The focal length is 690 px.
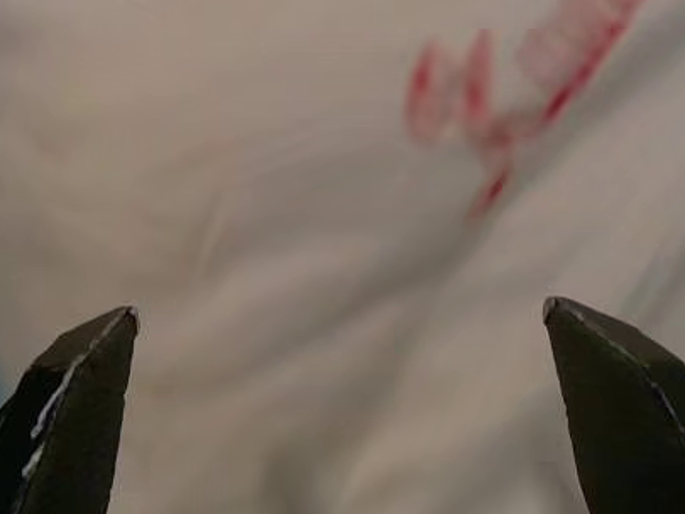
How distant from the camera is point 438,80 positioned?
0.178 meters

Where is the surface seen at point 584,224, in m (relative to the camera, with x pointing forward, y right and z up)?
(0.175, 0.060, 0.008)

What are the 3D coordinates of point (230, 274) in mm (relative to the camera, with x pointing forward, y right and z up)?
(169, -28, -4)

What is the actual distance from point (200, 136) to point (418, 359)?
0.079 metres

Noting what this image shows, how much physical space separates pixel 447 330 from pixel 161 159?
0.085m

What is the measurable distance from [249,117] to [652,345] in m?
0.113

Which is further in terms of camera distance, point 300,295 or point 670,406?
point 300,295

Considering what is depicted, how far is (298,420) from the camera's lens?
168mm

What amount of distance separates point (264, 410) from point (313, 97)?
3.12 inches

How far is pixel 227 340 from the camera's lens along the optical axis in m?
0.171

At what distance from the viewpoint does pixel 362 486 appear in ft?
0.538

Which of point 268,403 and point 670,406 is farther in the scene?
point 268,403

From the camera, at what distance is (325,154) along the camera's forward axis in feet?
0.564

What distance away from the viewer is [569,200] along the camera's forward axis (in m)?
0.176

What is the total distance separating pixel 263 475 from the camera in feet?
0.569

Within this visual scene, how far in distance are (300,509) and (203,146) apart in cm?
9.4

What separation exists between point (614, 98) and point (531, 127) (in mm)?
22

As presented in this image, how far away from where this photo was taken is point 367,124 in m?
0.175

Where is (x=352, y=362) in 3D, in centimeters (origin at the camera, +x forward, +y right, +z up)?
(16.7, 0.2, -2.5)

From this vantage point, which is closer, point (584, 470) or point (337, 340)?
point (584, 470)

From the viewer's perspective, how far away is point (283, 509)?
174 millimetres
